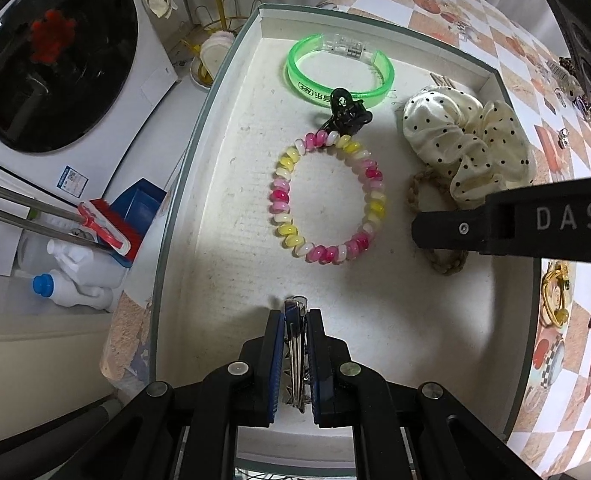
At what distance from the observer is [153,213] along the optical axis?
726 mm

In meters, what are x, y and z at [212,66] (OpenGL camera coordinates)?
(-0.260, 0.551, -0.674)

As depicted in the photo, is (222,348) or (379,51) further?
(379,51)

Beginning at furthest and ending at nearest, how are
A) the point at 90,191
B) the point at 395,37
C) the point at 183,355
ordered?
the point at 90,191 > the point at 395,37 > the point at 183,355

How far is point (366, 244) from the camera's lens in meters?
0.137

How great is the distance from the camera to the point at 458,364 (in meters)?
0.130

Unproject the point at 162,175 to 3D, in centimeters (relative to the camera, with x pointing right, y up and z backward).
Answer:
(-42.9, 21.1, -76.2)

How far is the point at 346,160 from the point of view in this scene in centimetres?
14.9

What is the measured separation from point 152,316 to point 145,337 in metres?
0.050

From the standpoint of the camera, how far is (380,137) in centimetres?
15.5

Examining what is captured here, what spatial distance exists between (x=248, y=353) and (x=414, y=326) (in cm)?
9.6

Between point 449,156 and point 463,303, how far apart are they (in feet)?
0.298

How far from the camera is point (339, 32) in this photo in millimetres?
163

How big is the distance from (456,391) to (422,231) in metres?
0.109

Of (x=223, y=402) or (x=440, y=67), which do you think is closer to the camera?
(x=223, y=402)

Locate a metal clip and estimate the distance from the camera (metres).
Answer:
(295, 368), 0.115 metres

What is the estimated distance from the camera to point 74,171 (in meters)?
0.541

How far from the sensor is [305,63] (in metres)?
0.169
